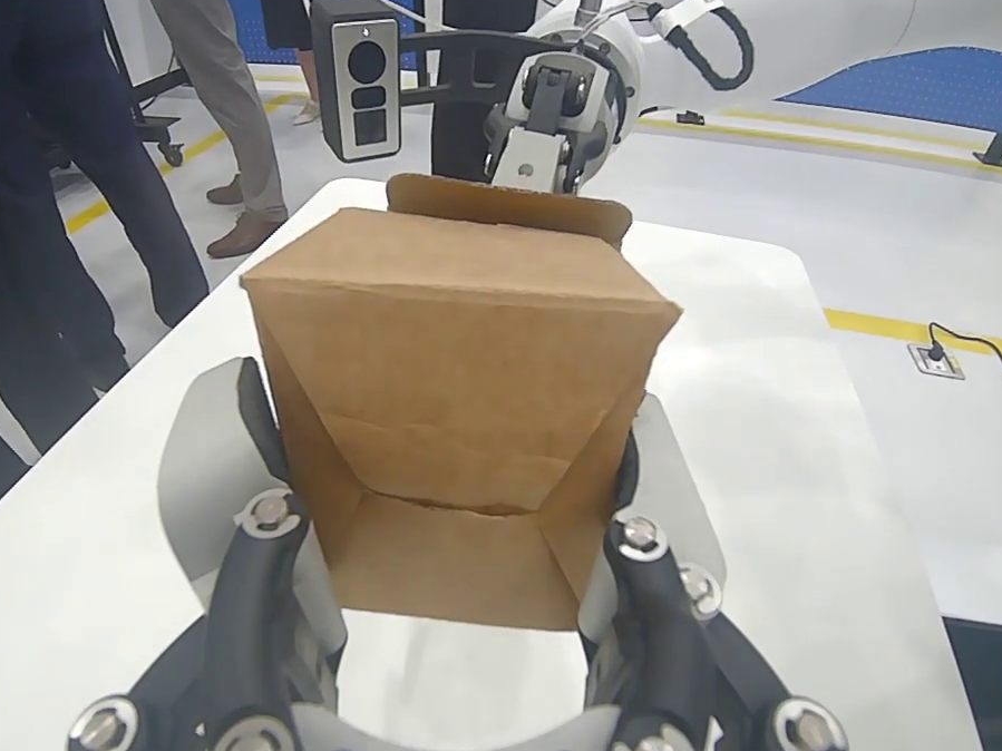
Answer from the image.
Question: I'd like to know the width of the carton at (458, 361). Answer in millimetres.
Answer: 66

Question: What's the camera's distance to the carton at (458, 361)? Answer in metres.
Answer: 0.090

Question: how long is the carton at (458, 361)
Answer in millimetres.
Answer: 104

